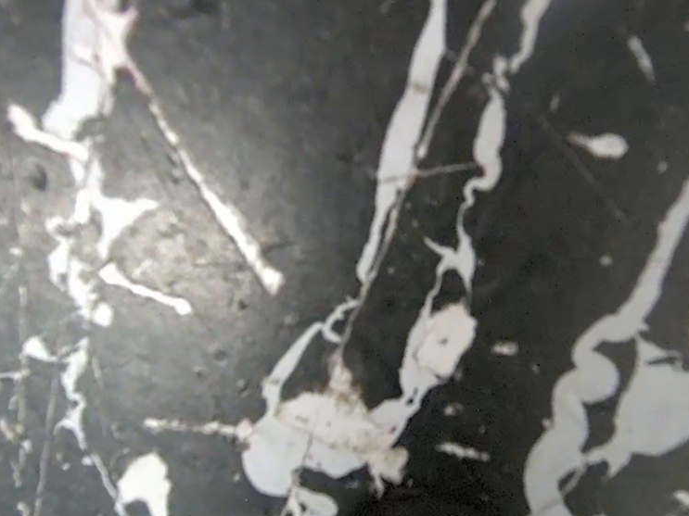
Calculate the distance from pixel [136, 364] to pixel [51, 371]. Report lengths in millimetres. Roughly is fine.
11 mm.
I'd like the distance from the camera to pixel [270, 122]. Report lengths in millimetres. Roughly is fine.
68 mm.
From the camera, how far is pixel [333, 45] (millimetres)? Roughly is fine.
64 mm.
Quick one: depth of pixel [153, 353] (millimetres)? Roughly is fine.
82 mm.
